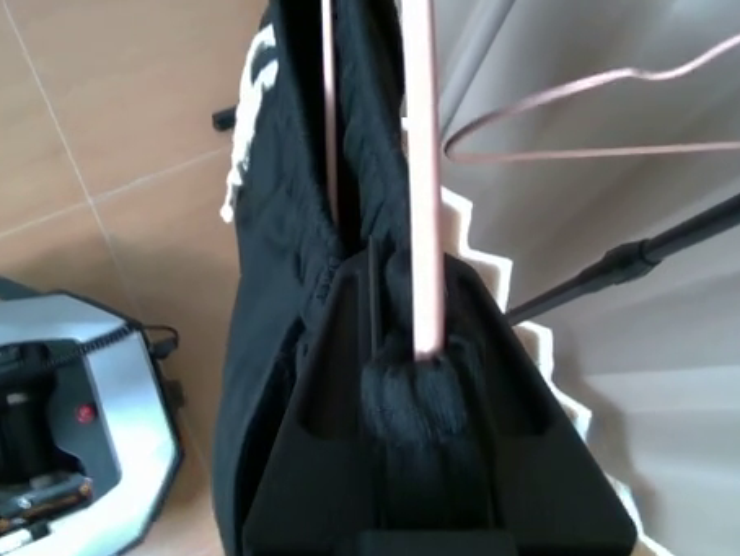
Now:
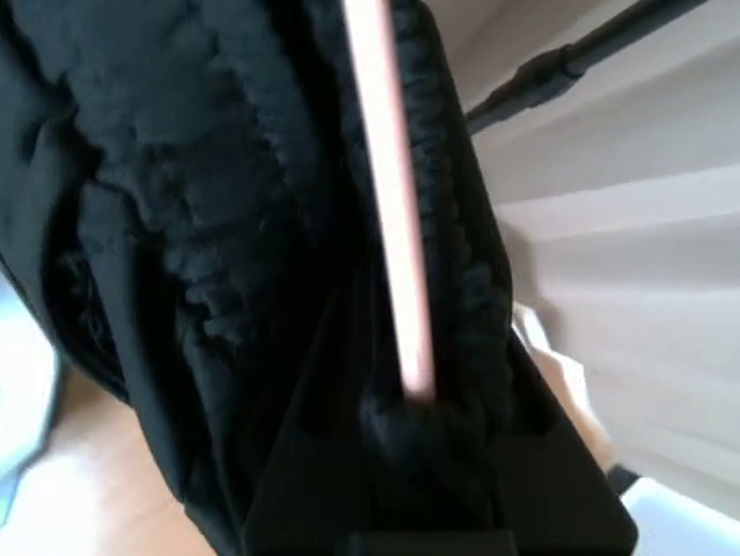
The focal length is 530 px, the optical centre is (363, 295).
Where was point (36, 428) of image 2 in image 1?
[141, 515]
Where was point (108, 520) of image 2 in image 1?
out of view
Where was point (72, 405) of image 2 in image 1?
[174, 499]
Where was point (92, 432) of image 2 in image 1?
[180, 536]
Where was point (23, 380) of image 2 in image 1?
[142, 469]
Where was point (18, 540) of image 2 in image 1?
out of view
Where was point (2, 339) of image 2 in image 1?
[135, 430]
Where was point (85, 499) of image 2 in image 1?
out of view
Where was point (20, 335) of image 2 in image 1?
[150, 428]
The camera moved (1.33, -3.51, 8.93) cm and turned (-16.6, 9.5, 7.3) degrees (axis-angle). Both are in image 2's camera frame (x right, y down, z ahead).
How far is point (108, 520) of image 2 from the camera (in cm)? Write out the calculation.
In image 1: out of view, so can't triangulate
Depth ≈ 102.6 cm
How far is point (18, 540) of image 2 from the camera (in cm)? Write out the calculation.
In image 1: out of view, so can't triangulate
Depth ≈ 99.0 cm
